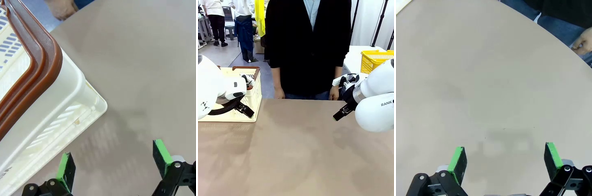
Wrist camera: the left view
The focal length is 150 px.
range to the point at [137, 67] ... 282 millimetres
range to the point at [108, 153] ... 263 millimetres
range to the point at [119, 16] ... 313 millimetres
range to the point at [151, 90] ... 269 millimetres
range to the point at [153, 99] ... 265 millimetres
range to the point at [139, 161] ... 248 millimetres
